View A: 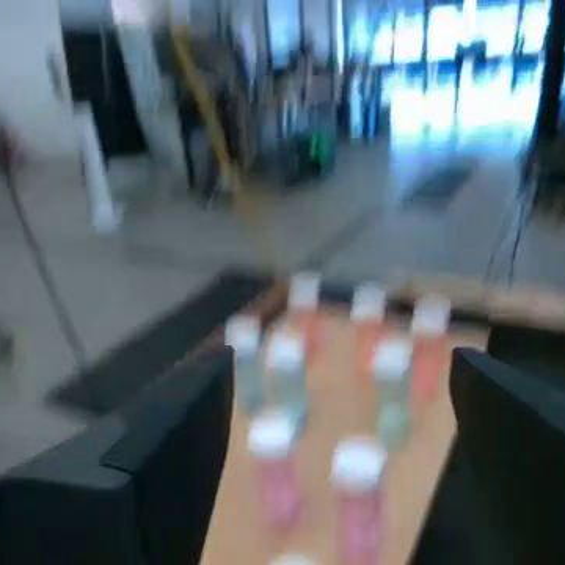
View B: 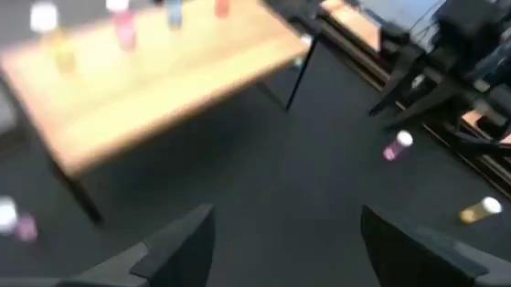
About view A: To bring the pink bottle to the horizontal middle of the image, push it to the left.
